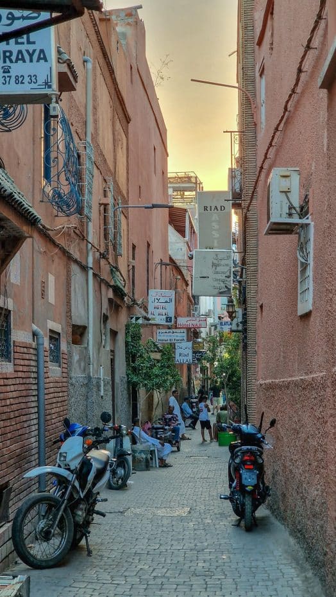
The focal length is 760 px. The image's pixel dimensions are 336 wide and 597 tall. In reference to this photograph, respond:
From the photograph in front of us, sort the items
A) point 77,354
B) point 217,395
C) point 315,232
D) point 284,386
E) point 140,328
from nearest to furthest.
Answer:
point 315,232 < point 284,386 < point 77,354 < point 140,328 < point 217,395

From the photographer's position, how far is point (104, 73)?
60.0 ft

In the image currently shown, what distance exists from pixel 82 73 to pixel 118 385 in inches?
320

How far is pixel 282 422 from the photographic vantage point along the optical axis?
376 inches

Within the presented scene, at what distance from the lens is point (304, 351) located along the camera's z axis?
26.7ft

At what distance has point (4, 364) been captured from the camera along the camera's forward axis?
814cm

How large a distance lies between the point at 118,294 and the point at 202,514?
8847 millimetres

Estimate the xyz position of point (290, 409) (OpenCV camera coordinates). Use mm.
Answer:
(1424, 1290, 8820)

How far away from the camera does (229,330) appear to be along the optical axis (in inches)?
1030

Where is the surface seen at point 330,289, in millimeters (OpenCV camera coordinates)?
(1371, -78, 6418)

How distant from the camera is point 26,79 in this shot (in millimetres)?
6879

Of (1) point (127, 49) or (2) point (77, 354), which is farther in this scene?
(1) point (127, 49)

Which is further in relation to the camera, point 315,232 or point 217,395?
point 217,395

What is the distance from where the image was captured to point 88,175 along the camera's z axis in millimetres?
14211

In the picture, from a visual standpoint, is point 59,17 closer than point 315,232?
Yes

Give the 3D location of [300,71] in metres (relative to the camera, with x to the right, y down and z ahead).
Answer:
(1.43, -2.44, 8.20)

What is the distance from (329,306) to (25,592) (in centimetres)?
327

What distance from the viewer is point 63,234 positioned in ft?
40.9

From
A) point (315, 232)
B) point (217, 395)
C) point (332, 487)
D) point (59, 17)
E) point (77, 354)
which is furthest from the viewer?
point (217, 395)

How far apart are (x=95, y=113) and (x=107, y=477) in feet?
33.1

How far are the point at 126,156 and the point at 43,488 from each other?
1439cm

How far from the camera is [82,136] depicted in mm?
14938

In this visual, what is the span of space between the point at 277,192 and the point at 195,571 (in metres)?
4.16
